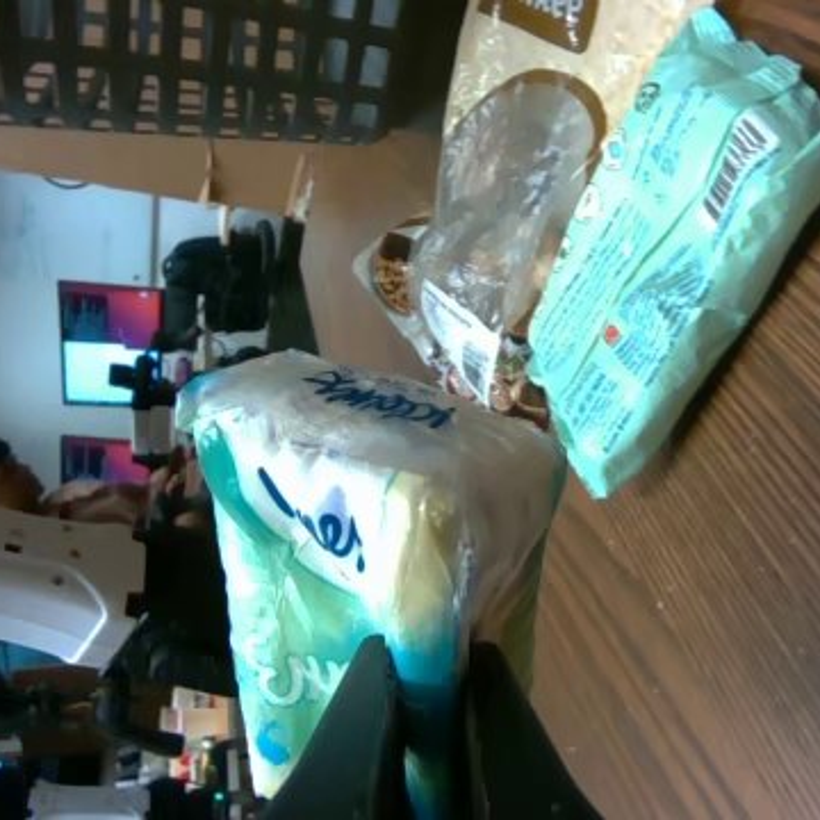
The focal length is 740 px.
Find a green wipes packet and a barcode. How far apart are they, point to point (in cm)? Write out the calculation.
Green wipes packet: pixel (716, 171), depth ≈ 19.0 cm
Barcode: pixel (750, 140), depth ≈ 17.6 cm
Difference in the image plane ≈ 0.4 cm
Depth difference = 19.0 - 17.6 = 1.4 cm
Total distance = sqrt(difference in the image plane^2 + depth difference^2) = sqrt(0.4^2 + 1.4^2) = 1.5 cm
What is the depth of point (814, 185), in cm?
17.1
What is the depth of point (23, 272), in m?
4.27
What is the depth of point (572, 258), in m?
0.24
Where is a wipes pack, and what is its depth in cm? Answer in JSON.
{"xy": [386, 490], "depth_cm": 8.6}
